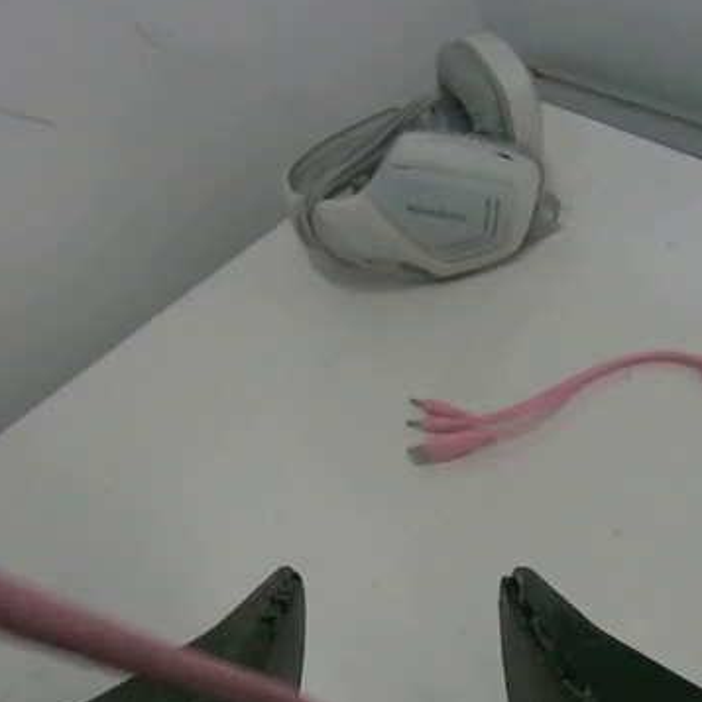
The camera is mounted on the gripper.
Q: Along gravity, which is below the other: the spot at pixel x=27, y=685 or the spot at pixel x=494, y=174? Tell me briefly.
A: The spot at pixel x=27, y=685 is lower.
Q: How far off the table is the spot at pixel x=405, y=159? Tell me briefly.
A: It's 9.0 centimetres up.
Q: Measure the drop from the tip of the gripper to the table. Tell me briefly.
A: I'd estimate 21.6 centimetres.
